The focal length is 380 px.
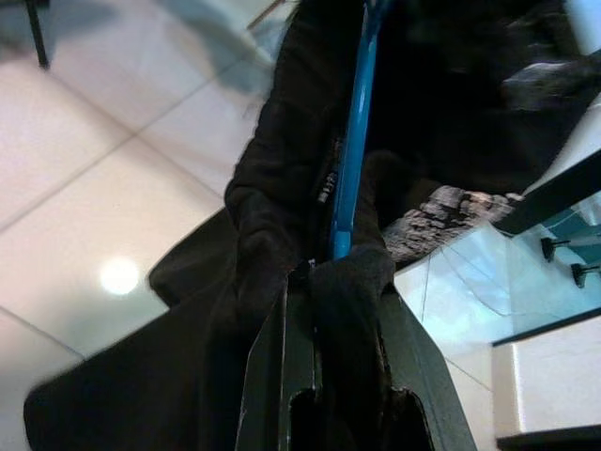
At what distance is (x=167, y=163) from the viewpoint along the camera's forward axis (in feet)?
3.47

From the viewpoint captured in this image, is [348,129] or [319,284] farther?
[348,129]

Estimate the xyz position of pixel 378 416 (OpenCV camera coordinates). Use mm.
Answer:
(13, 33, 64)

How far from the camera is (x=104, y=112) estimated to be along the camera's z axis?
41.46 inches

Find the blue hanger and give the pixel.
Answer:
[351,160]

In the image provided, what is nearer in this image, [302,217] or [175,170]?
[302,217]

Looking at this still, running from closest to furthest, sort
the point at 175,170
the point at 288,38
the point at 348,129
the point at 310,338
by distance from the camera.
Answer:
the point at 310,338, the point at 348,129, the point at 288,38, the point at 175,170

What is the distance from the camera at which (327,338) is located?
70mm

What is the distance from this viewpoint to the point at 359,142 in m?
0.11

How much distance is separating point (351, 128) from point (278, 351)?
0.234 ft

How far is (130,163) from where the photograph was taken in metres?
1.00

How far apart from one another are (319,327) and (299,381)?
0.01 metres

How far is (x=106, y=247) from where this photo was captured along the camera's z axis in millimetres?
869

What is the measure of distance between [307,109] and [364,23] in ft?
0.14

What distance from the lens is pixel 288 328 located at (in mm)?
69

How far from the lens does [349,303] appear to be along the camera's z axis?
0.07 m

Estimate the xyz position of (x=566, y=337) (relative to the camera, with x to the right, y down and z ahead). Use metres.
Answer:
(0.779, 0.343, 1.120)
